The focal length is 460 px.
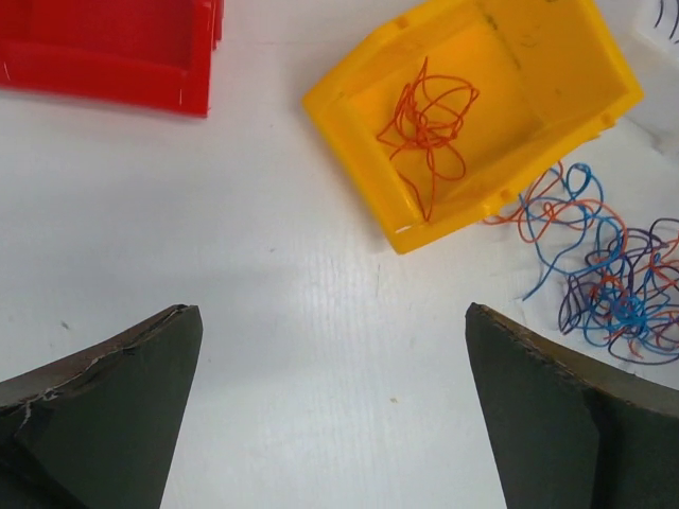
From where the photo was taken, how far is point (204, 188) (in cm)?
30.3

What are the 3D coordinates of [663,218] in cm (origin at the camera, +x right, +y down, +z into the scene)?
(27.8, -3.0, 39.3)

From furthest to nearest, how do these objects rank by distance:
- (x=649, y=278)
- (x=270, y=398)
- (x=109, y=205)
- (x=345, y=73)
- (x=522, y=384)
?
(x=649, y=278) → (x=270, y=398) → (x=109, y=205) → (x=345, y=73) → (x=522, y=384)

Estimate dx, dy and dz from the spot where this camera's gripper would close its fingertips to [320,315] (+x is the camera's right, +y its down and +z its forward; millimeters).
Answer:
(-9, 22, 170)

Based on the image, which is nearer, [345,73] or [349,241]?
[345,73]

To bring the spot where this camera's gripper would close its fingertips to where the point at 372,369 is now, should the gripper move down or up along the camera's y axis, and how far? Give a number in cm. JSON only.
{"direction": "down", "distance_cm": 6.2}

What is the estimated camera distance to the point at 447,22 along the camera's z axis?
0.293 metres

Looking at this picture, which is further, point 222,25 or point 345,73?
point 222,25

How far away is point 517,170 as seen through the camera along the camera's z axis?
27.8cm

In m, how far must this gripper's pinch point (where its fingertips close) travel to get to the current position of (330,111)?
0.173

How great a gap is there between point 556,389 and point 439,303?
256 millimetres

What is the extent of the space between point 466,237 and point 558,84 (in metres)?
0.127

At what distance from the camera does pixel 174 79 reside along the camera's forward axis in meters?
0.258

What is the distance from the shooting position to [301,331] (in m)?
0.316

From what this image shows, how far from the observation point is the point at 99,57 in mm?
250

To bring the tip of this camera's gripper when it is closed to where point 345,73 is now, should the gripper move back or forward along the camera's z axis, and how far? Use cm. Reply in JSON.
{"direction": "forward", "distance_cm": 11.7}

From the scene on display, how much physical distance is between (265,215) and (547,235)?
22.3cm

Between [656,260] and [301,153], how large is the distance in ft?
1.028

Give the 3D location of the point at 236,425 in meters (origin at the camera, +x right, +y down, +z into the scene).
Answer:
(-0.070, 0.115, 0.303)

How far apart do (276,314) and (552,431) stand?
0.239m

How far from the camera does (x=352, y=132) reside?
0.283 m

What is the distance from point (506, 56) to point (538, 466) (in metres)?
0.335

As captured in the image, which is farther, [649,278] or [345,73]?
[649,278]

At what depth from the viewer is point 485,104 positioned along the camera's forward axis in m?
0.350

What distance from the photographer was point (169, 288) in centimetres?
29.6

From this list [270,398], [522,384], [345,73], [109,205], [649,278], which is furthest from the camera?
[649,278]

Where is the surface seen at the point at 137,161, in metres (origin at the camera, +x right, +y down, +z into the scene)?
(-0.131, -0.060, 0.293)
